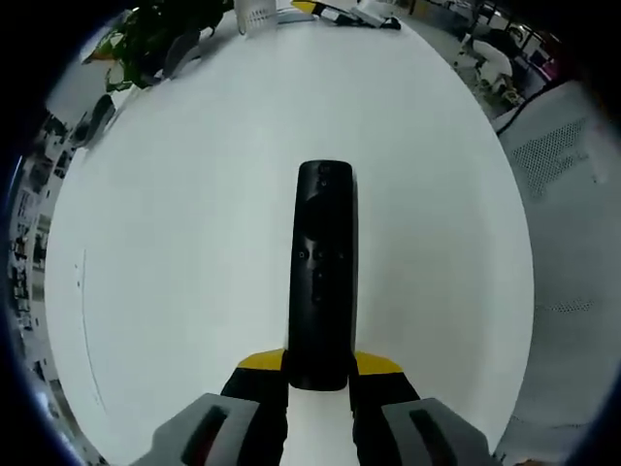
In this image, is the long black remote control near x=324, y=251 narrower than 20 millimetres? nope
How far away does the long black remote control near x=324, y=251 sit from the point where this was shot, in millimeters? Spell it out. one hundred seventeen millimetres
